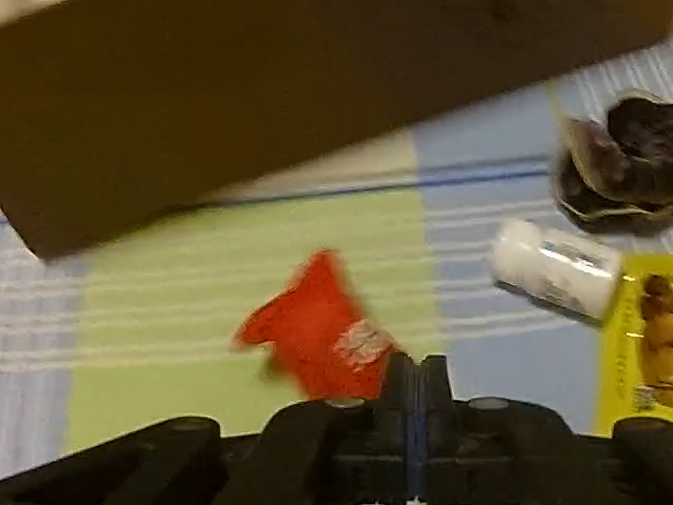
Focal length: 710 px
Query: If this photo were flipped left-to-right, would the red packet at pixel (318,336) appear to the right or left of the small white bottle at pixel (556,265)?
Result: Right.
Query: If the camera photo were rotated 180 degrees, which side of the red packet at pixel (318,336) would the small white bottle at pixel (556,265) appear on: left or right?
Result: Left.
